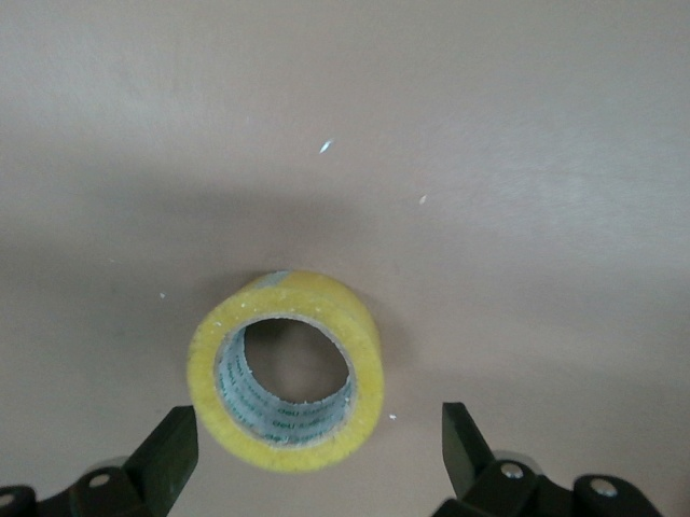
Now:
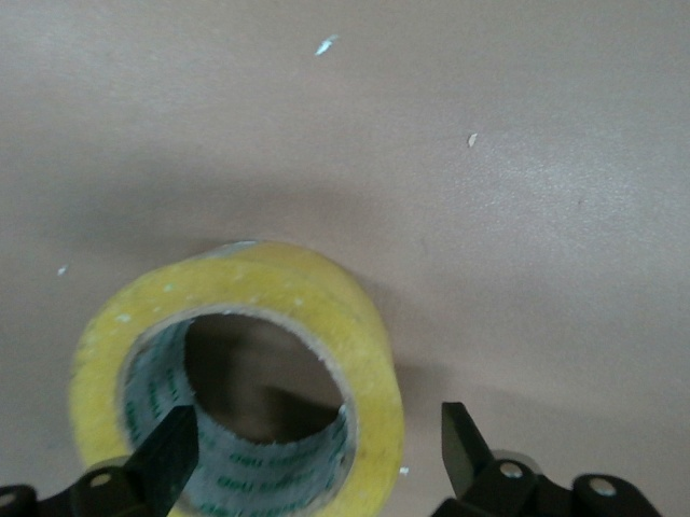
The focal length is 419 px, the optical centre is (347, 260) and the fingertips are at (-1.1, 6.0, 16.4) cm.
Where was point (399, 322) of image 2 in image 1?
[382, 318]
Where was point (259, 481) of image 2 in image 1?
[298, 423]
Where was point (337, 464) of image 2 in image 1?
[346, 406]
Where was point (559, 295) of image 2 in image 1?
[486, 296]
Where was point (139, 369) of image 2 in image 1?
[224, 354]
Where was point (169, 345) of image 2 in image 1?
[237, 339]
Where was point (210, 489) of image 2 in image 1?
[269, 427]
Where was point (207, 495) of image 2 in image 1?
[268, 430]
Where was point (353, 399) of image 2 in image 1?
[353, 365]
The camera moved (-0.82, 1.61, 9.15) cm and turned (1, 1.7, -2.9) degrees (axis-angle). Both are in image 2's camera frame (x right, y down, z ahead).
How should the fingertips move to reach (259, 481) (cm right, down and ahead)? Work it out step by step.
In image 1: (298, 423)
Lens distortion: small
Corrected for the turn = (298, 423) rotated by (-1, -1.7, 2.9) degrees = (276, 429)
Disparity in y = 429 - 481 = -52 px
Pixels from centre = 429 - 260 = 169 px
Depth = (focal length * move down - pixels from centre * move ahead) / disparity = (419 * 1.61 - 169 * 9.15) / (-52) = (674.59 - 1546.35) / (-52) = -871.76 / (-52) = 16.8 cm
Right of the camera ≈ -3.6 cm
Down from the camera ≈ 9.0 cm
From the fingertips = (right, down, depth) - fingertips = (-3.6, 9.0, 16.8) - (-1.1, 6.0, 16.4) = (-2.5, 3.0, 0.4) cm
Between the fingers? no
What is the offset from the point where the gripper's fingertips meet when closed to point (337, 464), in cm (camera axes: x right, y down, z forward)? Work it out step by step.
In image 1: (346, 406)
Lens distortion: small
Corrected for the turn = (346, 406) rotated by (-1, -1.7, 2.9) degrees = (326, 414)
Disparity in y = 414 - 464 = -50 px
Pixels from centre = 414 - 260 = 154 px
Depth = (focal length * move down - pixels from centre * move ahead) / disparity = (419 * 1.61 - 154 * 9.15) / (-50) = (674.59 - 1409.1) / (-50) = -734.51 / (-50) = 14.7 cm
Right of the camera ≈ -0.3 cm
Down from the camera ≈ 7.3 cm
From the fingertips = (right, down, depth) - fingertips = (-0.3, 7.3, 14.7) - (-1.1, 6.0, 16.4) = (0.8, 1.3, -1.7) cm
Between the fingers? maybe
